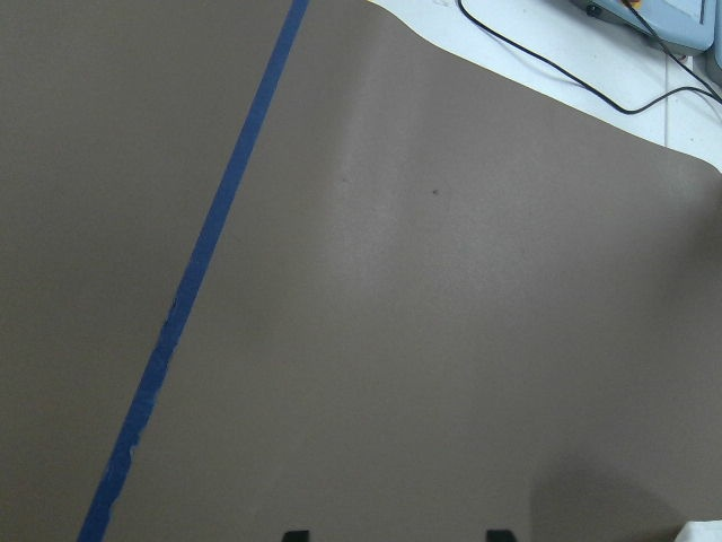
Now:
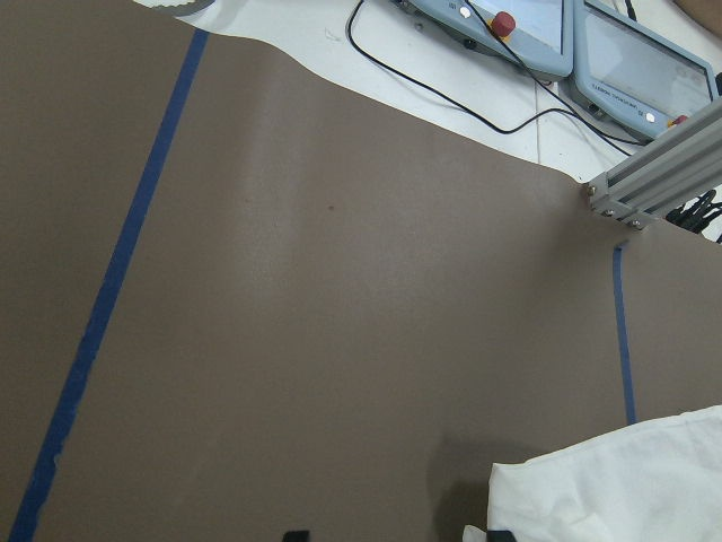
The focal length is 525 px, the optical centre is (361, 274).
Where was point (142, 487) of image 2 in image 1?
[218, 489]
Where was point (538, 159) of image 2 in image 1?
[666, 144]
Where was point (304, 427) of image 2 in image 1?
[393, 438]
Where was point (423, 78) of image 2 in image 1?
[538, 48]
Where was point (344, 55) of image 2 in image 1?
[451, 21]
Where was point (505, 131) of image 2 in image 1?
[629, 111]
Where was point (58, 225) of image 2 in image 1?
[146, 198]
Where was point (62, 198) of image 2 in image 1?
[152, 168]
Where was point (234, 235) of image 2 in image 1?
[328, 217]
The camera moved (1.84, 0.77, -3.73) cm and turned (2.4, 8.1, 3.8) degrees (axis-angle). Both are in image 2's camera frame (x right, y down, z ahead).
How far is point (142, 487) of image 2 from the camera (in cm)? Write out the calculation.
Match in image 1: (218, 489)
Lens distortion: small
Corrected for the turn = (218, 489) rotated by (-2.4, -8.1, -3.8) degrees = (148, 539)
Disparity in y = 539 − 487 = 52 px
Pixels from centre = 539 − 274 = 265 px
Depth = (focal length × move down − pixels from centre × move ahead) / disparity = (525 × 0.77 − 265 × (-3.73)) / 52 = (404.25 − (-988.45)) / 52 = 1392.7 / 52 = 26.8 cm
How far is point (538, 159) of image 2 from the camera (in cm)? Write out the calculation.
Match in image 1: (666, 144)
Lens distortion: small
Corrected for the turn = (666, 144) rotated by (-2.4, -8.1, -3.8) degrees = (564, 159)
Disparity in x = 564 − 538 = 26 px
Pixels from centre = 564 − 361 = 203 px
Depth = (focal length × move right − pixels from centre × move ahead) / disparity = (525 × 1.84 − 203 × (-3.73)) / 26 = (966 − (-757.19)) / 26 = 1723.19 / 26 = 66.3 cm
